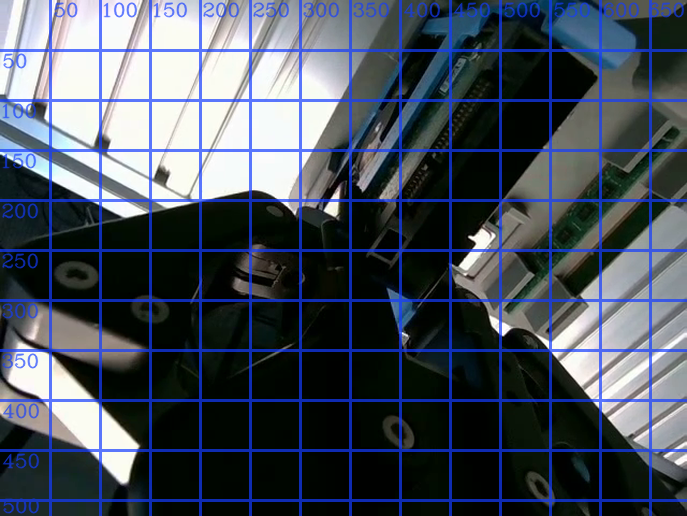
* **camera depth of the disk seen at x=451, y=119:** 10.8 cm
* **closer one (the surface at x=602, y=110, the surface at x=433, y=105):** The surface at x=433, y=105
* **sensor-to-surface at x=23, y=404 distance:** 7.8 cm
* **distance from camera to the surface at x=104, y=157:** 26.4 cm
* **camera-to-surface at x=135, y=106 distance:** 25.1 cm
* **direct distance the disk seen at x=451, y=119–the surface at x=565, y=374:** 7.5 cm
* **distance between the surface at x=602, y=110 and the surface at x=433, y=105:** 16.6 cm
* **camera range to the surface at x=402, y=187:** 11.7 cm
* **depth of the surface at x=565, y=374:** 11.5 cm
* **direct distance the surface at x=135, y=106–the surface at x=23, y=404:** 21.8 cm
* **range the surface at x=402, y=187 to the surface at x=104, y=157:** 22.6 cm
